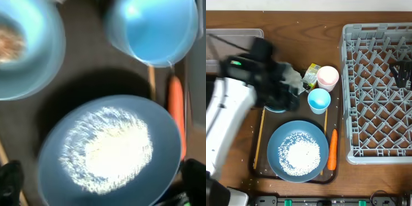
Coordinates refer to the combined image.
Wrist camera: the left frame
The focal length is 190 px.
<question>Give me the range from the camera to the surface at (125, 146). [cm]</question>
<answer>30.0 centimetres.</answer>
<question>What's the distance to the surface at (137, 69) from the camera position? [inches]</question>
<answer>10.4 inches.</answer>
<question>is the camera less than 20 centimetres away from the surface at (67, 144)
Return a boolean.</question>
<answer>False</answer>
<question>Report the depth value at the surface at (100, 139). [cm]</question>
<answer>28.3 centimetres.</answer>
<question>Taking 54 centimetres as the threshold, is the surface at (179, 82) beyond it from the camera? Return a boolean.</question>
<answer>False</answer>
